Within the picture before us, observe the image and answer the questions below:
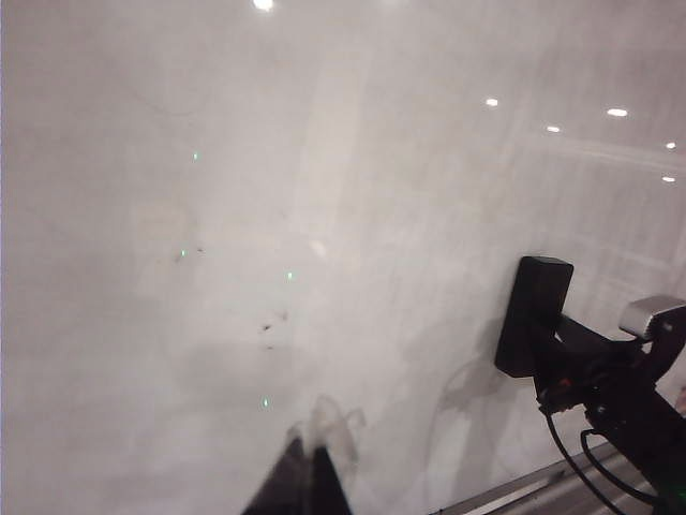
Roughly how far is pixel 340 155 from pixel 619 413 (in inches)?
12.16

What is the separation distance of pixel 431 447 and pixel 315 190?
1.015 feet

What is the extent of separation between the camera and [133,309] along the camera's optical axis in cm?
26.8

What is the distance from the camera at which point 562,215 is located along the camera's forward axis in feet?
1.597

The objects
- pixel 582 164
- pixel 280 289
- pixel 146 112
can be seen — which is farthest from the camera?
pixel 582 164

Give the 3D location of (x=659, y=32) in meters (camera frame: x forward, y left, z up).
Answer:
(0.482, -0.305, 0.224)

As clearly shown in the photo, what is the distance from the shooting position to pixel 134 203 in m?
0.250

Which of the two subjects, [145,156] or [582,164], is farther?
[582,164]

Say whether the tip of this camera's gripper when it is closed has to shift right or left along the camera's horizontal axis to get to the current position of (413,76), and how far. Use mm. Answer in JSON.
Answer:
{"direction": "right", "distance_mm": 50}

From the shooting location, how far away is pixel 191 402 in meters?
0.308

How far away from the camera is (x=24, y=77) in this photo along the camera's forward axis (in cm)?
20.8

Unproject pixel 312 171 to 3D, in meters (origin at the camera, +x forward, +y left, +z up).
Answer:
(0.304, 0.025, 0.055)

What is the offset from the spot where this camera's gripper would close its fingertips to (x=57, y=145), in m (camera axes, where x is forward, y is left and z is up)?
(0.128, 0.125, 0.090)

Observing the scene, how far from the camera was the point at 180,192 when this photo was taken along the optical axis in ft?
0.858

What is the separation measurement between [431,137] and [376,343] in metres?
0.165

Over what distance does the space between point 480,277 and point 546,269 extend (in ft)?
0.216

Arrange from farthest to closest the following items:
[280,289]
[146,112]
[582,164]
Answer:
[582,164] → [280,289] → [146,112]

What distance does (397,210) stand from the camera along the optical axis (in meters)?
0.357

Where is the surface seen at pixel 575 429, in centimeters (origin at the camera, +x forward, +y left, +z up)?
(67.7, -30.8, -23.6)

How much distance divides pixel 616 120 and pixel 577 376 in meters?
0.257

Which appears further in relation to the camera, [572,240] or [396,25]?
[572,240]

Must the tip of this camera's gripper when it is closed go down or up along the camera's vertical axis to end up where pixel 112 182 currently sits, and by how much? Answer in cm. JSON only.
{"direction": "up", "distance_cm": 7.5}

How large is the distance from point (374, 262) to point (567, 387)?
0.216m

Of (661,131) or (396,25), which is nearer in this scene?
(396,25)

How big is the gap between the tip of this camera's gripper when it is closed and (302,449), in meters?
0.307

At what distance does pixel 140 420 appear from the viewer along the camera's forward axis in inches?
11.47

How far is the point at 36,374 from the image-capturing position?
9.83 inches
